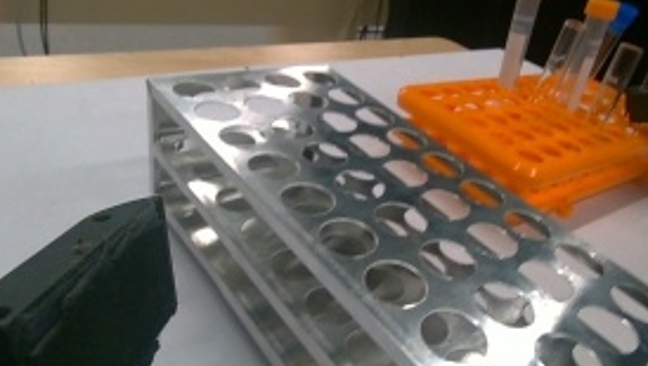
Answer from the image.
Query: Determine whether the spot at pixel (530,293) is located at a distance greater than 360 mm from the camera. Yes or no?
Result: No.
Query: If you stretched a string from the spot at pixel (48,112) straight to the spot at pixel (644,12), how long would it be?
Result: Approximately 1182 mm.
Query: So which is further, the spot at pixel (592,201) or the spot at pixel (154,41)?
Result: The spot at pixel (154,41).
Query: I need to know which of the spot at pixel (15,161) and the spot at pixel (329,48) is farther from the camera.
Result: The spot at pixel (329,48).
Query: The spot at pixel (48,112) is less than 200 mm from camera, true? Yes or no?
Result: No.
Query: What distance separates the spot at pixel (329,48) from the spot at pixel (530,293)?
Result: Approximately 520 mm.
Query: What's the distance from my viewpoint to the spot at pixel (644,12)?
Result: Approximately 1072 mm.
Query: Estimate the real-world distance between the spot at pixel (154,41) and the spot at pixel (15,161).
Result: Approximately 2019 mm.
